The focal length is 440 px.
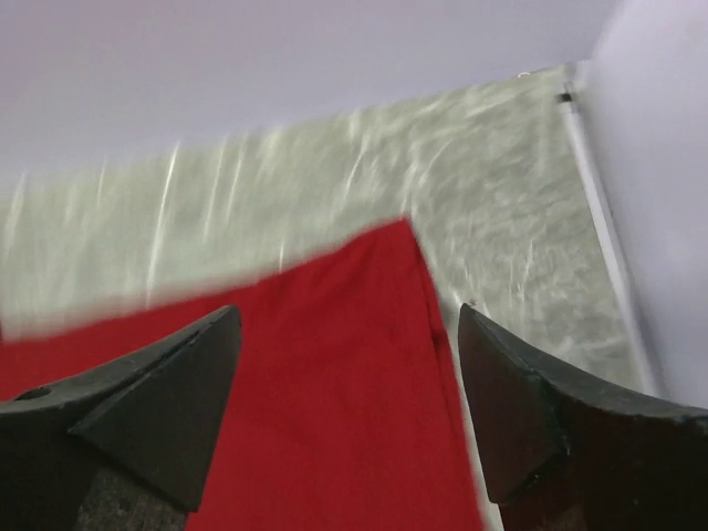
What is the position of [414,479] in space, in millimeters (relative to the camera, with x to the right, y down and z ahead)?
(37, 153, 306)

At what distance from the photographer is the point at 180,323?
1.154ft

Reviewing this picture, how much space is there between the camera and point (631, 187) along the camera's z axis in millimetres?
315

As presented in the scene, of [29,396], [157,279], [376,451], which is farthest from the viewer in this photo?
[157,279]

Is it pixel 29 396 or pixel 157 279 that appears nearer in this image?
pixel 29 396

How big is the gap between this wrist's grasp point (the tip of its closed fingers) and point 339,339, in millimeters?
186

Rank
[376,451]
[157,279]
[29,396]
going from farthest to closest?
[157,279]
[376,451]
[29,396]

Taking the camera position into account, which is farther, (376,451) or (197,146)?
(197,146)

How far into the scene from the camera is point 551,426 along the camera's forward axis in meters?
0.075

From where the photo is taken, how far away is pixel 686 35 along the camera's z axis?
23.8cm

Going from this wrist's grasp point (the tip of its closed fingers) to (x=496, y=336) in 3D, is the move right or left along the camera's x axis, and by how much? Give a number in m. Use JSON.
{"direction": "right", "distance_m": 0.040}

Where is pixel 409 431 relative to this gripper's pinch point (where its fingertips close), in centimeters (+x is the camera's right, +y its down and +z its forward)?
(3.9, 10.3, 16.3)

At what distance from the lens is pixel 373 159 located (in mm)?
357

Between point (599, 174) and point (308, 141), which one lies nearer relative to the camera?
point (599, 174)

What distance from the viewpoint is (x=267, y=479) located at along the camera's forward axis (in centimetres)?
31.6

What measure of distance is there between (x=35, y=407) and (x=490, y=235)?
310 mm

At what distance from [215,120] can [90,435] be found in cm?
33.6

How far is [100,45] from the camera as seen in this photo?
265mm

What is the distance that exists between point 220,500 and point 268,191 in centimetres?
24.0

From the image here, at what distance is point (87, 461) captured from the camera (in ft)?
0.225

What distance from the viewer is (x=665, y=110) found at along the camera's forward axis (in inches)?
10.43

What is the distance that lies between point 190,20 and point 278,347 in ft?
0.746

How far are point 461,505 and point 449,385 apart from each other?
8.1cm

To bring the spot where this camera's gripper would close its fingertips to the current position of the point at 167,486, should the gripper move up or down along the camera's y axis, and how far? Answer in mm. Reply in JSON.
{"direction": "down", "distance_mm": 31}

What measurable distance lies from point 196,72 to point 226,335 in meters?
0.240

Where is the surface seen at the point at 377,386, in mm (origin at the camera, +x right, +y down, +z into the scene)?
(11, 91, 321)

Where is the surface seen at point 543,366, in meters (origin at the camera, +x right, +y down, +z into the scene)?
(0.038, 0.022, 0.092)
